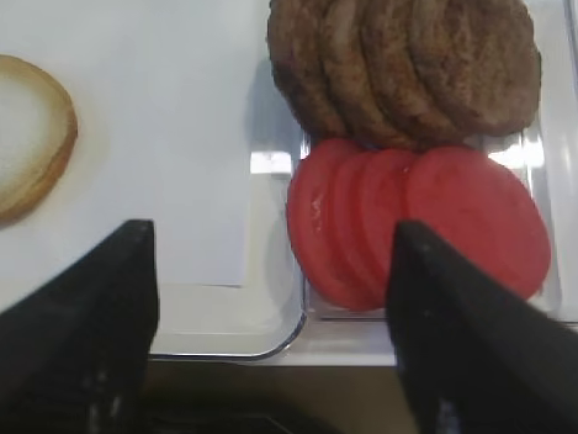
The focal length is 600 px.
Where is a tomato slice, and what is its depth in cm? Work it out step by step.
Position in the image: (477, 206)
Edges: (416, 163), (550, 260)
Span in the image = sqrt((550 - 416)^2 + (260 - 163)^2) = 165 px
Real span ≈ 8.2 cm
Distance from the camera = focal length * real span / span in the image = 600 * 8.2 / 165 = 29.8 cm
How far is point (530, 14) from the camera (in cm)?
33.6
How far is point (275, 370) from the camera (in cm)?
32.2
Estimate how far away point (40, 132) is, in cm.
34.0
